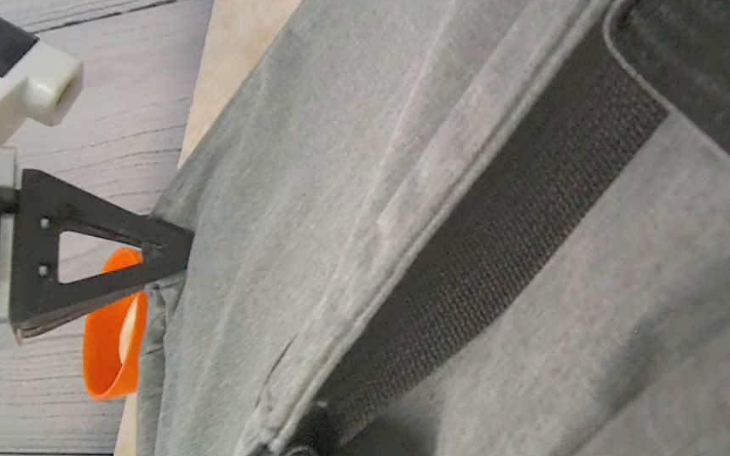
Question: Tell me how far it is between pixel (205,261) and pixel (217,8). Answer in cm. A rough figure will do. Don't use digits.
Answer: thirty-nine centimetres

Question: camera to pixel (205,261) distance pls
Answer in cm. A rough figure will do. Don't use digits.
Answer: thirty-two centimetres

Question: Tell me if pixel (55,430) is beyond 98 centimetres from the camera.
Answer: no

Question: Distance of pixel (99,441) from the lens (cm)? A rough figure will do. Don't use digits.
Answer: sixty-four centimetres

